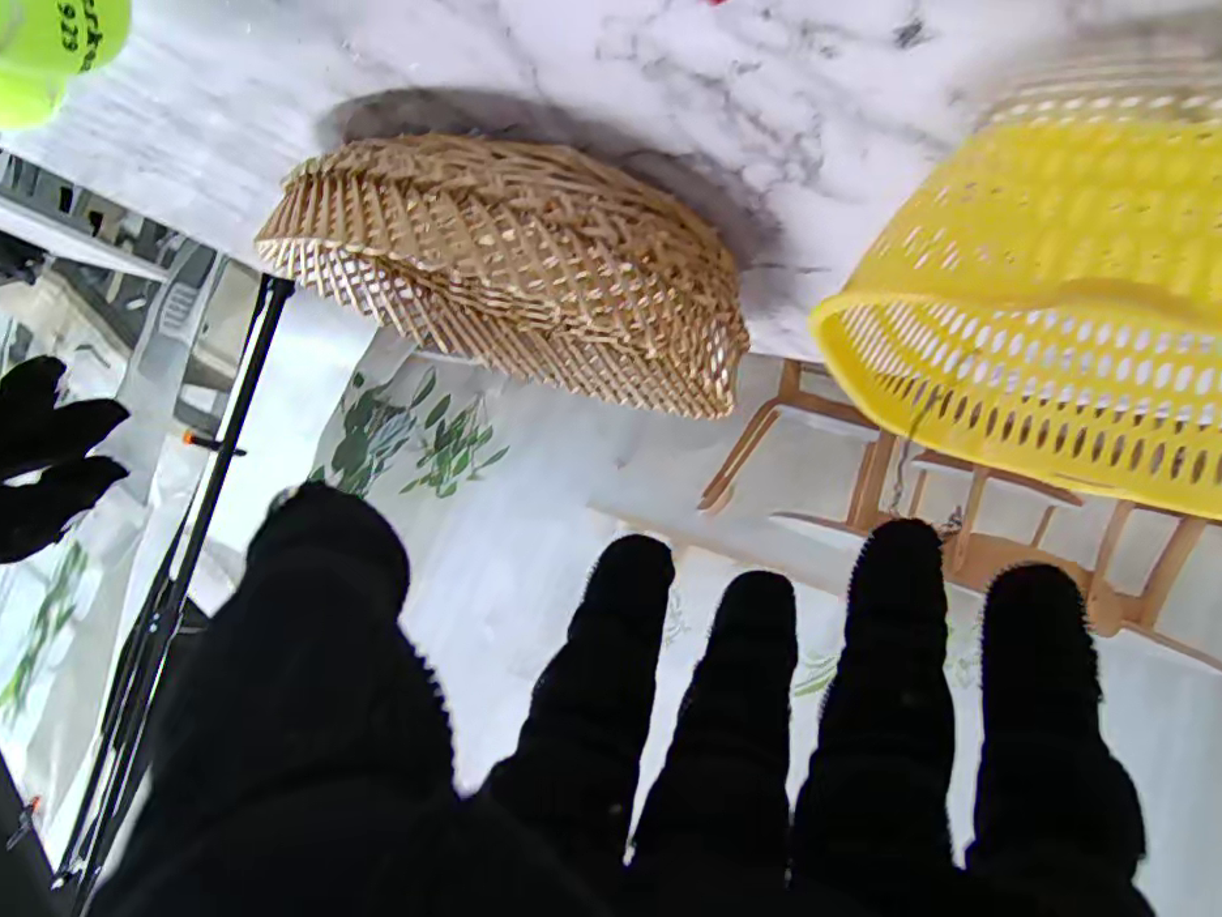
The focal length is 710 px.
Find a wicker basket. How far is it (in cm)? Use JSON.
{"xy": [521, 271], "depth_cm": 28.5}
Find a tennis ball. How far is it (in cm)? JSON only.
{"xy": [9, 42], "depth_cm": 24.1}
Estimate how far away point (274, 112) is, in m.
0.384
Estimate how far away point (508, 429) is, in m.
0.957
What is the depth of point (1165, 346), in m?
0.267
